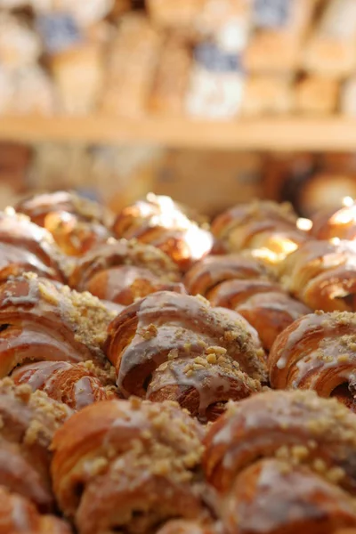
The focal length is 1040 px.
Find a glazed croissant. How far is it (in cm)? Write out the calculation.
Position in the image: (184, 352)
Edges: (109, 335), (264, 374)
Span in pixels = √((264 - 109)² + (374 - 335)²) = 160 px
Physical span ≈ 11.0 cm
Distance from the camera = focal length · physical span / span in pixels = 1040 · 11.0 / 160 = 71.5 cm
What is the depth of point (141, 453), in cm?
58.0
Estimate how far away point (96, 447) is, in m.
0.581
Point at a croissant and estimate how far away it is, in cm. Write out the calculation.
Position in the image: (128, 467)
Edges: (52, 471), (198, 464)
Span in pixels = √((198 - 52)² + (471 - 464)²) = 146 px
Physical span ≈ 8.1 cm
Distance from the camera = focal length · physical span / span in pixels = 1040 · 8.1 / 146 = 57.7 cm
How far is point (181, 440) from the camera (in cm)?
59.7
